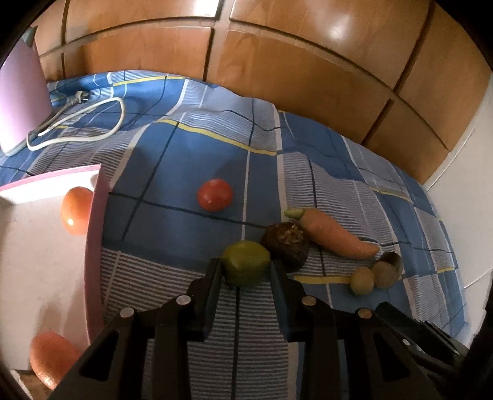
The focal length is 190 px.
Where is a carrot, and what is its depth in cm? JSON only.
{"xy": [331, 235], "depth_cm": 15.6}
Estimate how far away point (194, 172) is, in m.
0.182
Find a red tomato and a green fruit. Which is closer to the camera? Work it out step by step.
Red tomato: pixel (215, 194), depth: about 15.3 cm
Green fruit: pixel (246, 262), depth: about 11.1 cm
Compare the depths: 11.1 < 15.3
Answer: green fruit
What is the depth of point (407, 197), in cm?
28.5
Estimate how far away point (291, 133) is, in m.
0.266
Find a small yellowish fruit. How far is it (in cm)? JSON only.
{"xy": [363, 280], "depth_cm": 13.8}
